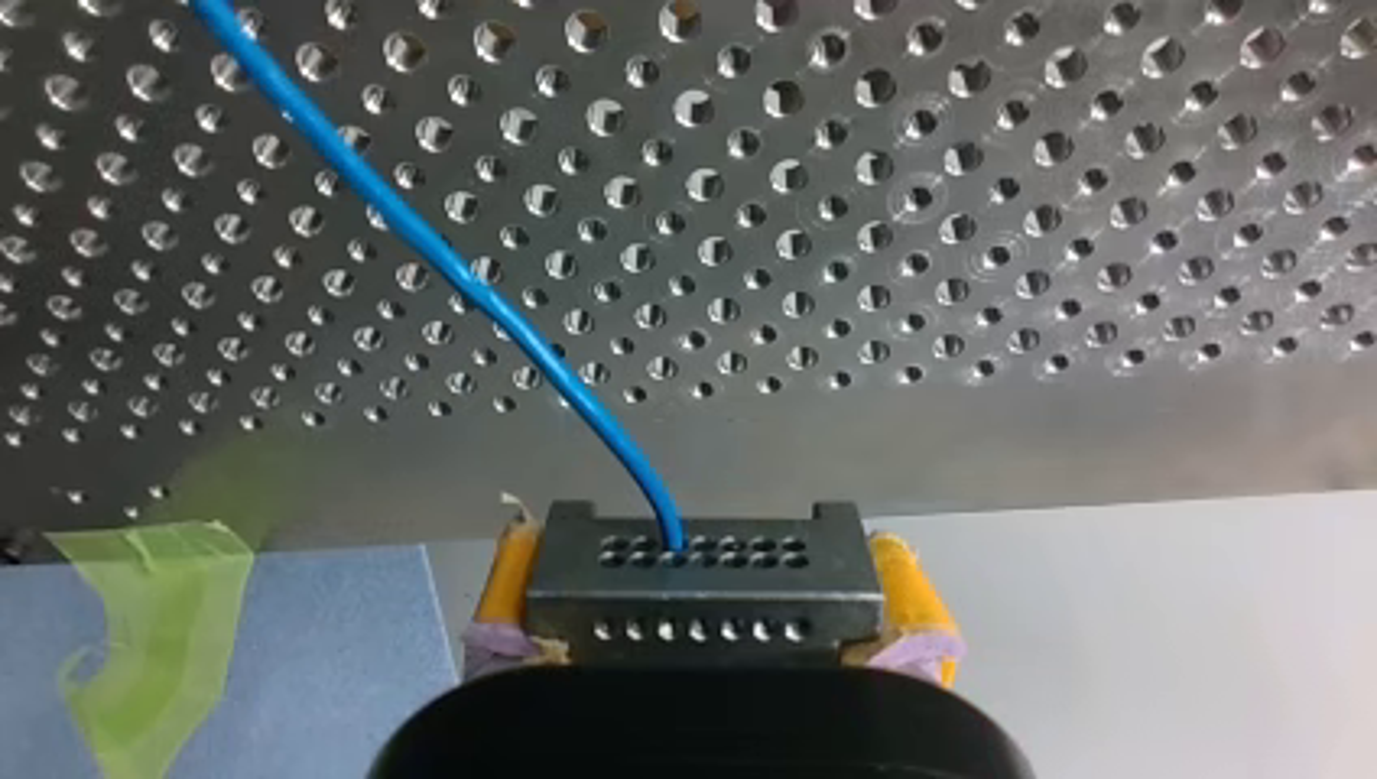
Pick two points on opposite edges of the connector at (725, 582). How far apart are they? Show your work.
Actual span ≈ 4.1 cm
Endpoints: (527, 582), (881, 582)
Span in the image = 881 - 527 = 354 px
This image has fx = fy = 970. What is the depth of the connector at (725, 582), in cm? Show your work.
Depth = focal length × actual span / span in the image = 970 × 4.1 / 354 = 11.2 cm
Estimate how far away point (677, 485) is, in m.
0.321
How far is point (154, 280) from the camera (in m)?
0.262
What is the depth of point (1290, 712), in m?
0.617
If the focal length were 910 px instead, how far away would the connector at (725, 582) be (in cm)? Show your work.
Depth = focal length × actual span / span in the image = 910 × 4.1 / 354 = 10.5 cm
